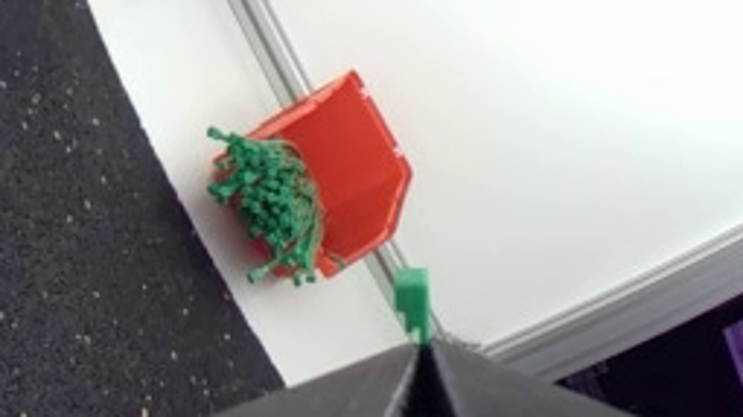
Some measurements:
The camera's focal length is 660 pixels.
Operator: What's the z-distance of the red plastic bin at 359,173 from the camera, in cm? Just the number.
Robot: 76.3
